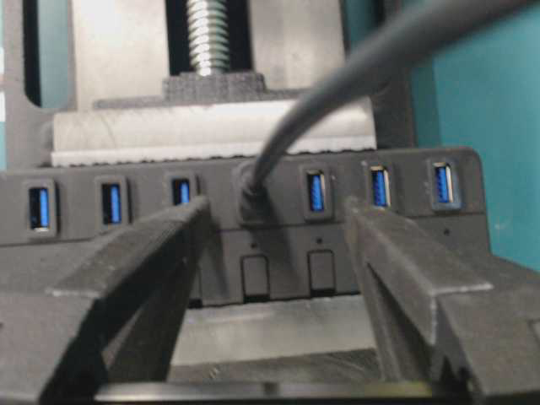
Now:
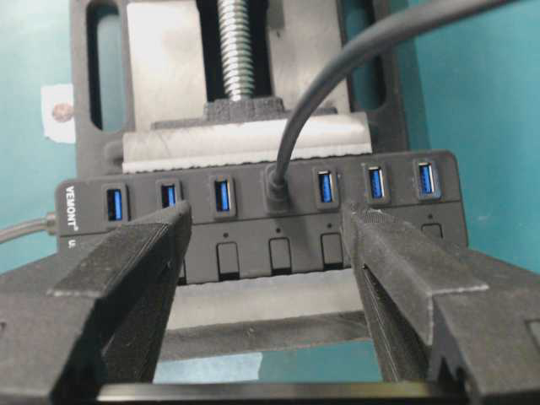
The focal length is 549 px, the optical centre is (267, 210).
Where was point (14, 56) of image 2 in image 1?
out of view
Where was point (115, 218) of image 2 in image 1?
[39, 226]
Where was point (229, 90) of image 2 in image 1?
[196, 61]
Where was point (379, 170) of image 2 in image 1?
[384, 172]
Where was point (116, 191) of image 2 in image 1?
[42, 191]
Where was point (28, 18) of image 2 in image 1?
out of view
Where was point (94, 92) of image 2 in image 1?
[30, 58]
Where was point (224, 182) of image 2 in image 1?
[185, 182]
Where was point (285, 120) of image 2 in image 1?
[267, 103]
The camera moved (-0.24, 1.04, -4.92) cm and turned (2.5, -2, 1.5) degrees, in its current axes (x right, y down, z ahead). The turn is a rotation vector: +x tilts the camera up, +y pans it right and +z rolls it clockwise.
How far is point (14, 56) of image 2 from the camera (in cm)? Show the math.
In image 1: out of view, so can't triangulate
Depth by eye ≈ 27.9 cm
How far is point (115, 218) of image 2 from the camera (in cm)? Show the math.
In image 1: (39, 226)
Lens distortion: small
Without the rotation = (39, 226) rotated by (-2.5, 2, -1.5) degrees = (61, 255)
Disparity in x = 61 − 115 = -54 px
Pixels from centre = 61 − 267 = -206 px
Depth = (focal length × move right − pixels from centre × move ahead) / disparity = (549 × (-0.24) − (-206) × (-4.92)) / (-54) = (-131.76 − 1013.52) / (-54) = -1145.28 / (-54) = 21.2 cm
